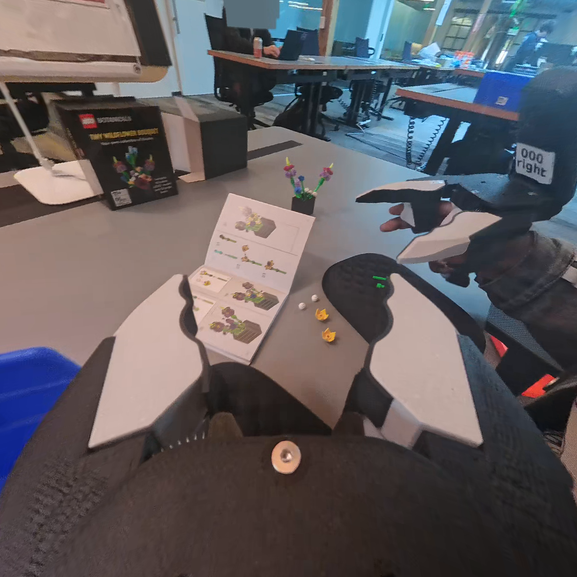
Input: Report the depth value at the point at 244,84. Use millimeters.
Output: 2300 millimeters.
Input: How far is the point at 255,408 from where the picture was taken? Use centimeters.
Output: 18.5 centimeters.
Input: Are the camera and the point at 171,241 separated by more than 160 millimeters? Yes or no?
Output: yes
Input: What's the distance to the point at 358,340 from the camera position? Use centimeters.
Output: The camera is 26.2 centimeters from the point at 358,340.
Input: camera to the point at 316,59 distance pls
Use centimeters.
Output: It's roughly 278.1 centimeters from the lens.
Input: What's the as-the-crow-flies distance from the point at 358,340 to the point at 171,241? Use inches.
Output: Best guess: 11.2 inches.
